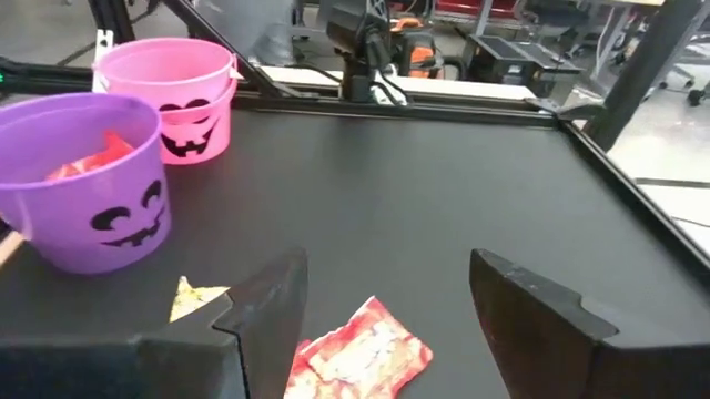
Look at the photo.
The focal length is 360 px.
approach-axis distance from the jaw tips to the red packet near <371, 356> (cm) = 12
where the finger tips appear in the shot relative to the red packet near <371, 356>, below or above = above
